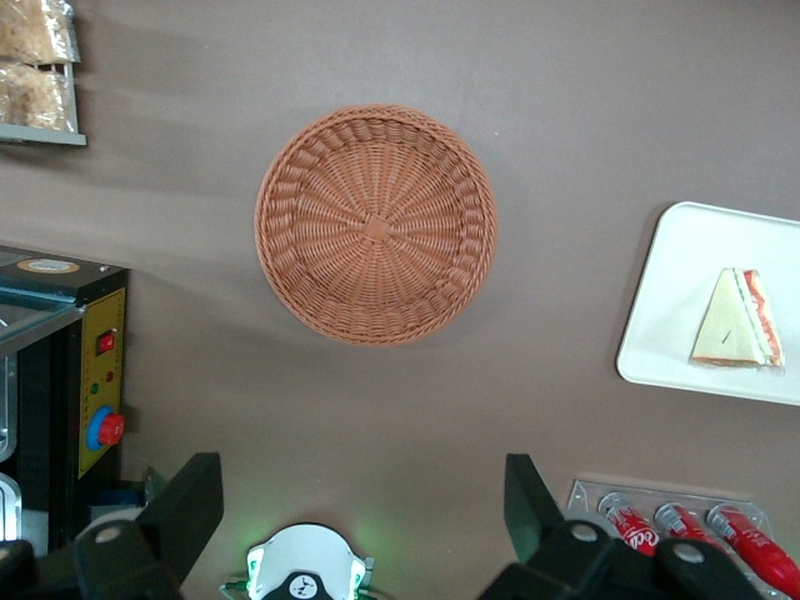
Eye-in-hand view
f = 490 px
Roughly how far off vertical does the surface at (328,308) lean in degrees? About 42 degrees
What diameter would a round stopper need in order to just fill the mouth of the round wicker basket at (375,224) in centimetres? About 27.6 cm
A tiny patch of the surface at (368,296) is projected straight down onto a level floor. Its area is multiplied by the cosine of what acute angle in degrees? About 5 degrees
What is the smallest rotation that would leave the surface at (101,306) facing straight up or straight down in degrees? About 89 degrees
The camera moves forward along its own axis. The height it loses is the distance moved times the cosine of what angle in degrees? About 15 degrees
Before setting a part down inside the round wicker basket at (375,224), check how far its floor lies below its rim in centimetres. About 4.4 cm
